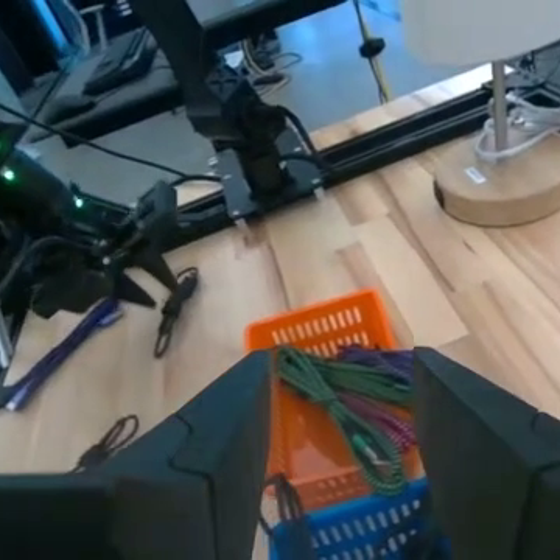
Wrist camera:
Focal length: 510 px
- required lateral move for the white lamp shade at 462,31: right
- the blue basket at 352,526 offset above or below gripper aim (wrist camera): down: 17.5 centimeters
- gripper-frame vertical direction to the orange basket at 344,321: down
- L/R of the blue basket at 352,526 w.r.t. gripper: right
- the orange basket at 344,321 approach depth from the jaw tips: 28.3 centimeters
